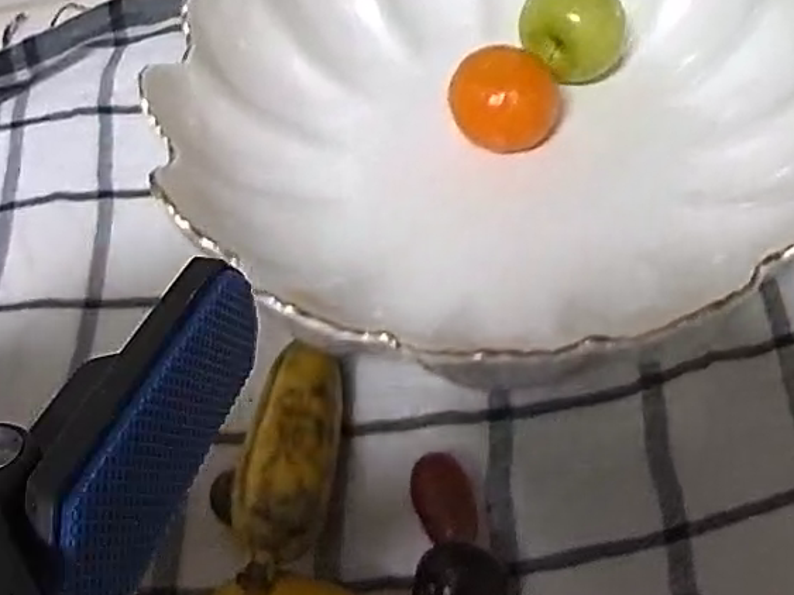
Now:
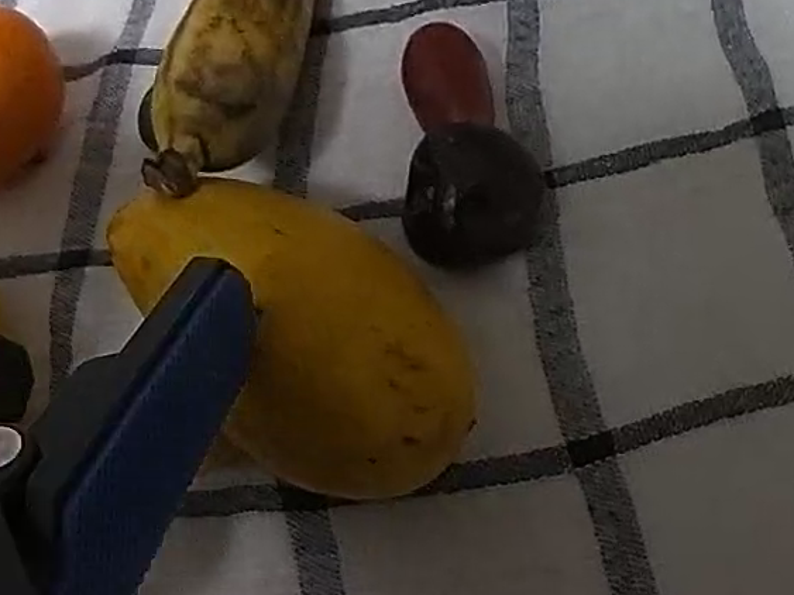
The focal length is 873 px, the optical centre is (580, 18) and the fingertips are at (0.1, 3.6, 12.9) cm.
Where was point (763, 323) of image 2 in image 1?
out of view
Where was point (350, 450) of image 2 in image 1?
out of view
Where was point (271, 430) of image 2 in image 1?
out of view
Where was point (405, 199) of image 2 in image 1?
[412, 582]
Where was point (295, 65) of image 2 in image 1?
[331, 479]
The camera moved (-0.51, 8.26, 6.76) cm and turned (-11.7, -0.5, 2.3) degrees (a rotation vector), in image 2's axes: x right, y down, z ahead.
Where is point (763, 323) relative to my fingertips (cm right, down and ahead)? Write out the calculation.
Match in image 1: out of view, so can't triangulate
Estimated depth: about 15.9 cm
Right of the camera: about 3.5 cm
Down from the camera: about 5.9 cm
From the fingertips = (right, down, depth) - fingertips = (3.5, 5.9, 15.9) - (0.1, 3.6, 12.9) = (3.4, 2.3, 3.0) cm
If I closed now, would that point be between the fingertips? no
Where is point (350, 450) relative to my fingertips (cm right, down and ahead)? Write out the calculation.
Match in image 1: out of view, so can't triangulate
Estimated depth: about 11.3 cm
Right of the camera: about -3.4 cm
Down from the camera: about 6.3 cm
From the fingertips = (right, down, depth) - fingertips = (-3.4, 6.3, 11.3) - (0.1, 3.6, 12.9) = (-3.5, 2.7, -1.6) cm
If I closed now, would that point be between the fingertips? no
